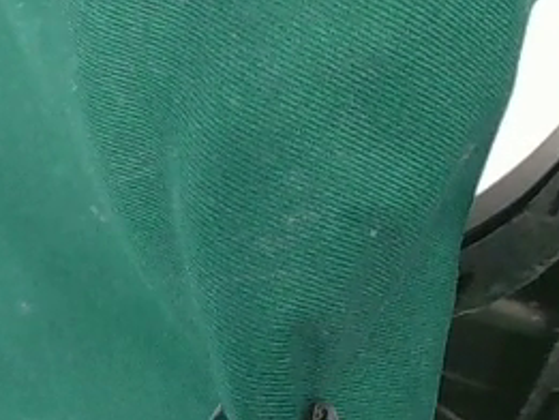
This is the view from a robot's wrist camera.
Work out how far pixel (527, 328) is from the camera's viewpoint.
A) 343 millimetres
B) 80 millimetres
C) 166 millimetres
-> C
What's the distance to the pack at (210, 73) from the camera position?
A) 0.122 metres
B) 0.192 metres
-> A
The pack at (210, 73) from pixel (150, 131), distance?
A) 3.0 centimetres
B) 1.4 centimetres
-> B
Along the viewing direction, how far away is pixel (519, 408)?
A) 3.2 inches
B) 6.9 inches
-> B
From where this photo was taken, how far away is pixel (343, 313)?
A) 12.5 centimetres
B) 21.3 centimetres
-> A
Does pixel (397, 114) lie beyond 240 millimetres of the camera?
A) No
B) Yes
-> A
